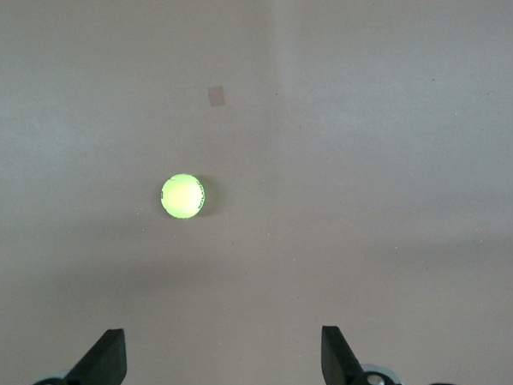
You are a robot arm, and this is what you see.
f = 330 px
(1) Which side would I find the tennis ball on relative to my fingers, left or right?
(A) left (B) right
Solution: (A) left
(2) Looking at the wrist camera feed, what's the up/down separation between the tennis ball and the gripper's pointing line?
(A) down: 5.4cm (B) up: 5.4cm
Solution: (B) up: 5.4cm
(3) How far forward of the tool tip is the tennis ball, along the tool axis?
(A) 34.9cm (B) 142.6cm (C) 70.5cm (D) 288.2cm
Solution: (A) 34.9cm
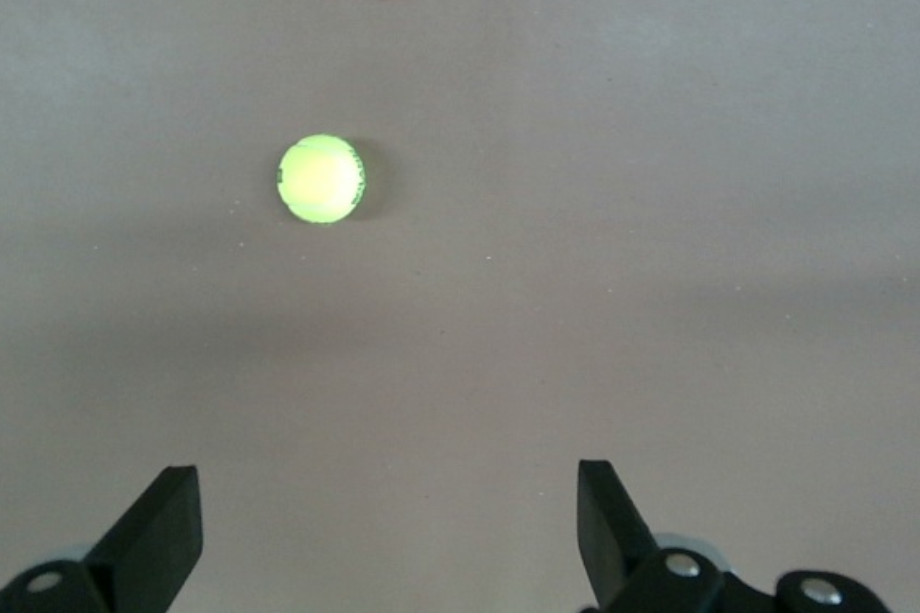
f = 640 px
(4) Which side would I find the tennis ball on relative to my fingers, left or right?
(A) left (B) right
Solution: (A) left
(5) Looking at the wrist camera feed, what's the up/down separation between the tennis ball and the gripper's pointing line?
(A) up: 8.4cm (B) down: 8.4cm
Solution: (A) up: 8.4cm
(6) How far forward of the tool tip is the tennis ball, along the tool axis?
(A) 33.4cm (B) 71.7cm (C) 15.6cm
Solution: (A) 33.4cm
